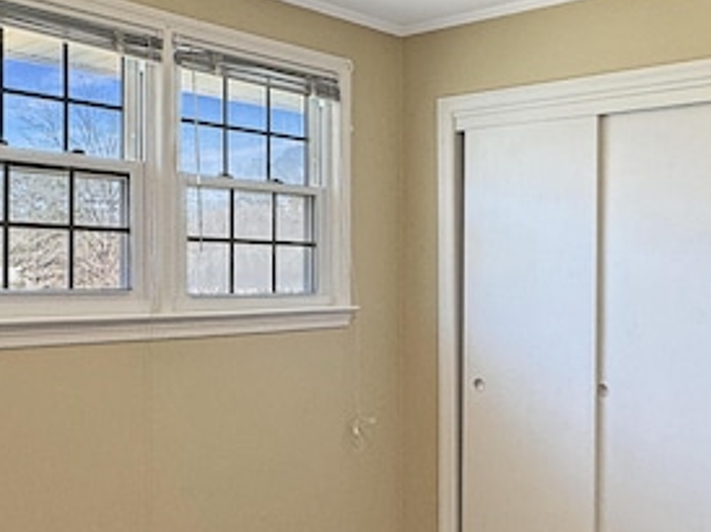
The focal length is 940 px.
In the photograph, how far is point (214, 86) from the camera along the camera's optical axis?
143 inches

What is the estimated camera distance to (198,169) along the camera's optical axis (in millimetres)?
3534

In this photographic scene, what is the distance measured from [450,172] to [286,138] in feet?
2.45

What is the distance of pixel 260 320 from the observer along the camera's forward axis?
3652mm

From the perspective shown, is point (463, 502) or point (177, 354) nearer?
point (177, 354)

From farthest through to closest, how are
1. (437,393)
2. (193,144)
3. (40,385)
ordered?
(437,393) → (193,144) → (40,385)

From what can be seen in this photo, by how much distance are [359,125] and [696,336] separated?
1683 millimetres

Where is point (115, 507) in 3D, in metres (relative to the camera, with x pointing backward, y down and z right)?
(-3.15, 0.82, -0.81)

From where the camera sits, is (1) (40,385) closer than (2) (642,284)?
Yes

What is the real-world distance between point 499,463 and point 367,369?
28.1 inches

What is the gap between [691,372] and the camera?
3.44 m

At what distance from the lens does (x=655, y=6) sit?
3.57 m

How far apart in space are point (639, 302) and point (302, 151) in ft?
4.94

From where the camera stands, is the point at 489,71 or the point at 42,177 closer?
the point at 42,177

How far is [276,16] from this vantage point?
151 inches

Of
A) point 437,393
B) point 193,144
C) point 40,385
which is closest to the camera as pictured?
point 40,385

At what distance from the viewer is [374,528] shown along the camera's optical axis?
13.6 ft

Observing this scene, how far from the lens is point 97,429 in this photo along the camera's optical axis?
10.2 ft

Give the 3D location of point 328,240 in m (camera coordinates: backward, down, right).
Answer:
(-4.02, -0.10, -0.11)

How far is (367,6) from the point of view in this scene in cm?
404

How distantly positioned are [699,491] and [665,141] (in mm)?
1328

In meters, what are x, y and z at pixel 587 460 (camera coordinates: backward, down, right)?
(-3.69, 0.79, 0.94)

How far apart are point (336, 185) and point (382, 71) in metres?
0.62
